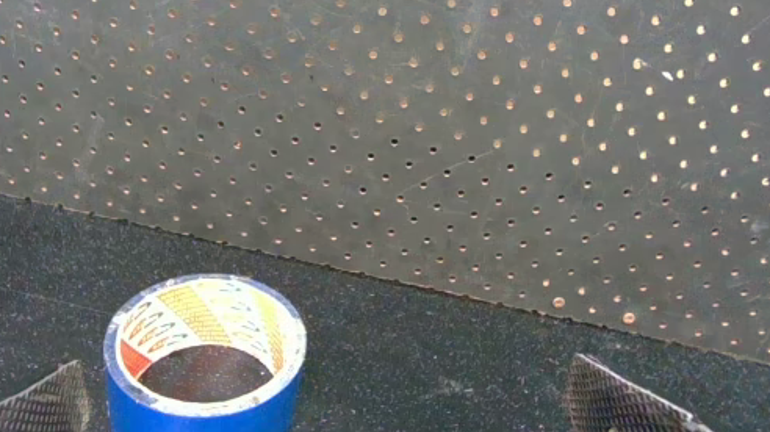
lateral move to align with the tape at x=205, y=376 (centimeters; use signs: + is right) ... -7
